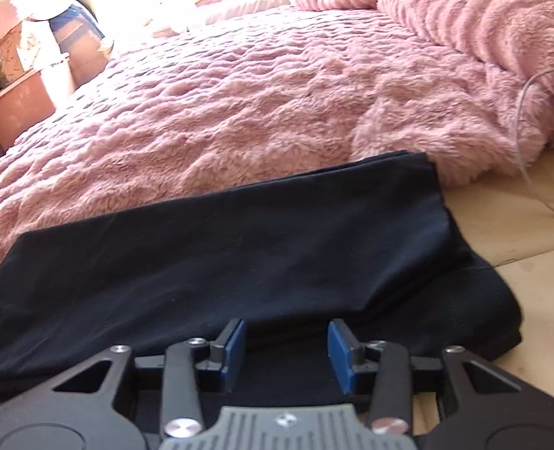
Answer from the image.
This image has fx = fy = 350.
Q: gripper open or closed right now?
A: Open
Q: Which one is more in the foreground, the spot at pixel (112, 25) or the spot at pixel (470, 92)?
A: The spot at pixel (470, 92)
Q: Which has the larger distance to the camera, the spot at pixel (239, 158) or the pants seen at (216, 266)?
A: The spot at pixel (239, 158)
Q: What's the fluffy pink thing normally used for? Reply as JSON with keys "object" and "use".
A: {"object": "blanket", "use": "keeping warm or covering a bed"}
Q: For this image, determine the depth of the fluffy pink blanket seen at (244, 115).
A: Approximately 14.9 inches
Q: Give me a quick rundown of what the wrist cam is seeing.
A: A piece of dark, folded fabric, possibly pants, lies in front of the gripper on a tan surface. Behind it is a plush pink blanket with a ribbed texture, and a thin pale cord is at the right edge. The top left is brightly lit, with some items that are hard to make out.
